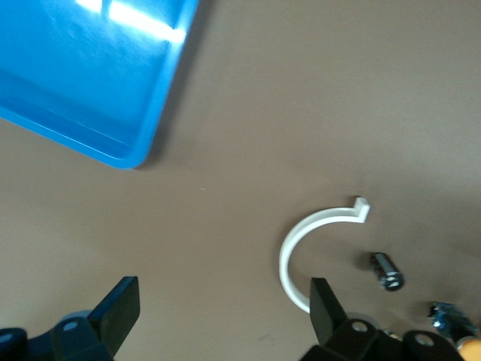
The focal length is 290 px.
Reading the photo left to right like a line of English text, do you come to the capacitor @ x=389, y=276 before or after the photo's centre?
after
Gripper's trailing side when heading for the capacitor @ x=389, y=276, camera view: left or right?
left
